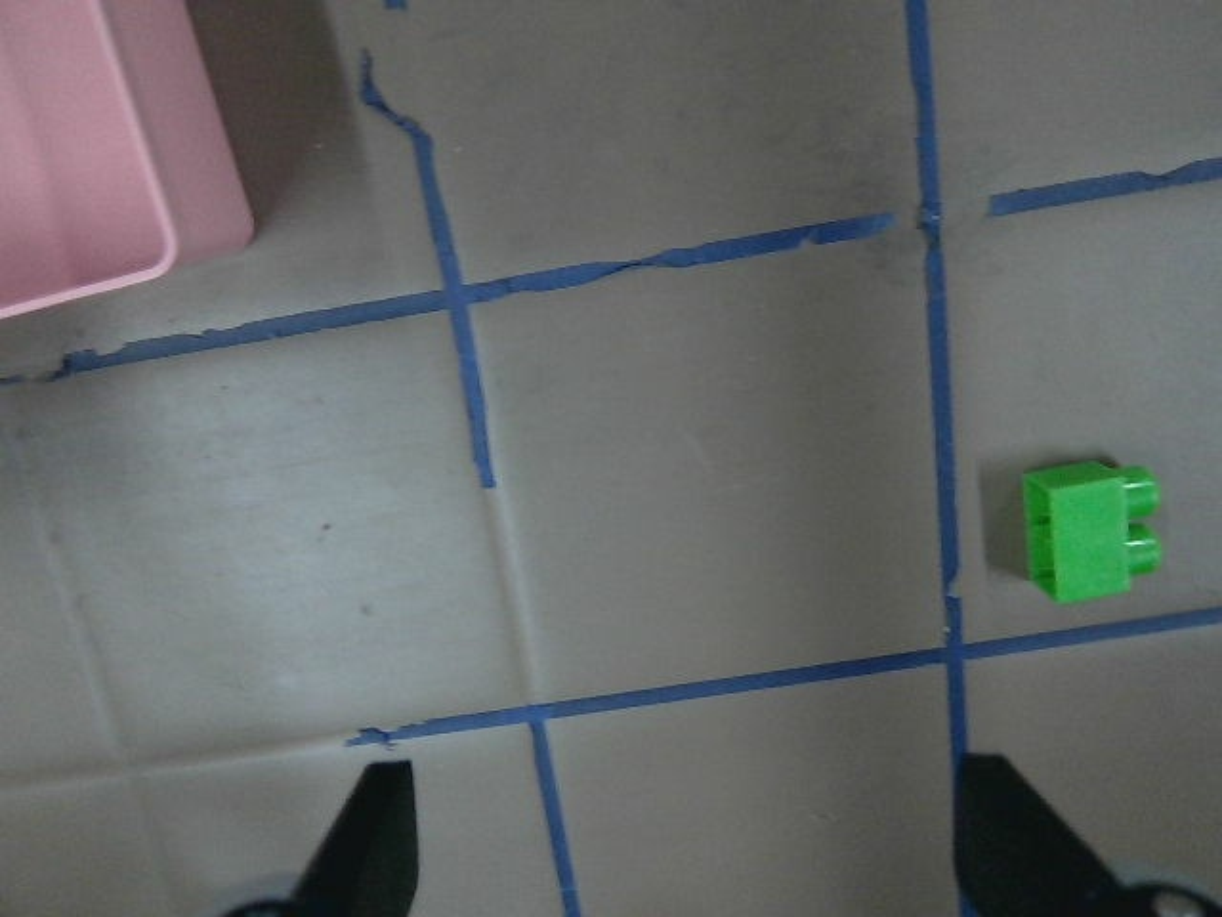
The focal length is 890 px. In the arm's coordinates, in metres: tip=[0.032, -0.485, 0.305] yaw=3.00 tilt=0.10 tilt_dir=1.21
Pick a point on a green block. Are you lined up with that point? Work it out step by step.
Green block: pixel (1089, 549)
Spot straight below the gripper: (650, 446)
Gap right in the image: about 0.220 m
Gap up in the image: about -0.053 m
Image right, in the arm's axes = (cos(yaw), sin(yaw)) = (cos(3.00), sin(3.00)) = (-0.990, 0.141)
Image up, in the arm's axes = (-sin(yaw), cos(yaw)) = (-0.141, -0.990)
Move = gap right * image right + gap up * image up = 0.220 * (-0.990, 0.141) + (-0.053) * (-0.141, -0.990) = (-0.210, 0.083) m
Goal = tip + move = (0.032, -0.485) + (-0.210, 0.083) = (-0.178, -0.402) m
Length of the move = sqrt((-0.210)^2 + 0.083^2) = 0.226 m
Lined up (within 0.02 m)? 0.226 >= 0.02, so no
